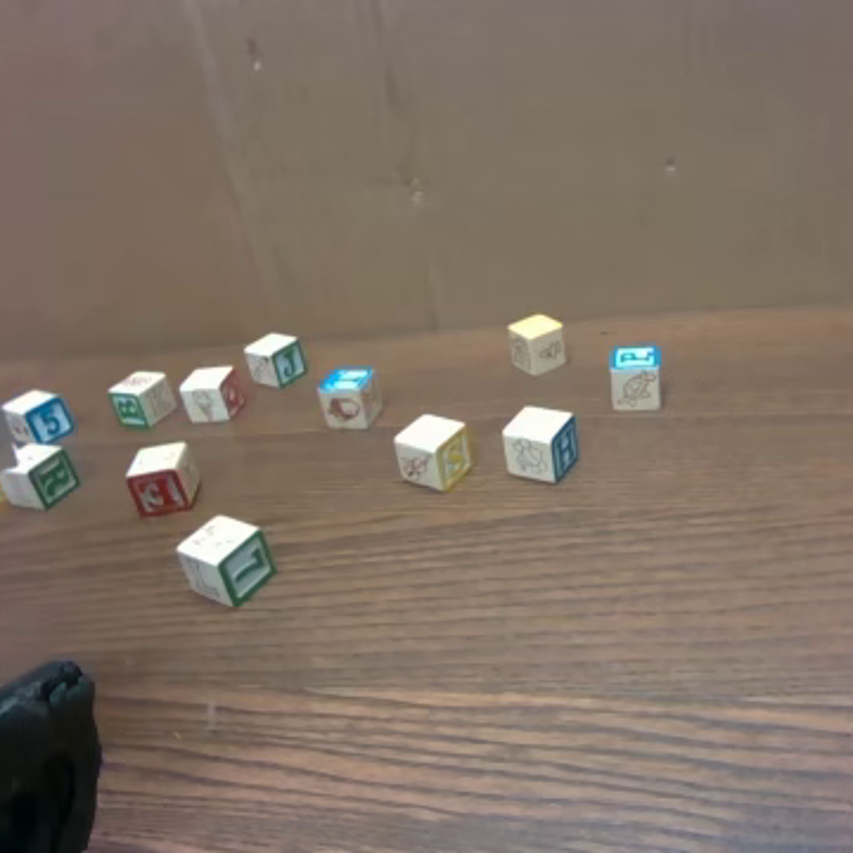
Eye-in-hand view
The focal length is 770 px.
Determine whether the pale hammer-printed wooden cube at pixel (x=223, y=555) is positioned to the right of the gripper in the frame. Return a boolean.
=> false
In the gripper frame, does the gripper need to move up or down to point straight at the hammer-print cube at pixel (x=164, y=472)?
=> In the gripper's own frame, pointing straight at the hammer-print cube at pixel (x=164, y=472) requires the gripper to move down.
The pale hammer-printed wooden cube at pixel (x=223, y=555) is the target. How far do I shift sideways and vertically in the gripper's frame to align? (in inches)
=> Move the gripper 5.2 in to the left and 5.4 in down.
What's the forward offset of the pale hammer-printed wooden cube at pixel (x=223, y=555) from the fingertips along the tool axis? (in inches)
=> Something like 9.2 in.
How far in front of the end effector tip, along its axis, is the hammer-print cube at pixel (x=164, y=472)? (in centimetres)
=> About 31.9 cm along the axis.
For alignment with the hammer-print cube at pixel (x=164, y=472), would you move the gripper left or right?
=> Pretty sure it's left.
